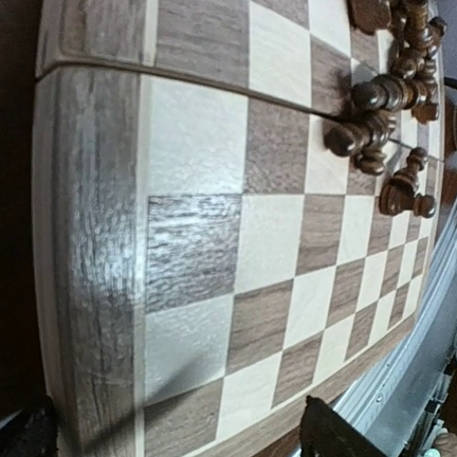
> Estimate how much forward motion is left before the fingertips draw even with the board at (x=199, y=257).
2.4cm
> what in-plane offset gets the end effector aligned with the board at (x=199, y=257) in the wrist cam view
Right 0.5cm, up 4.0cm
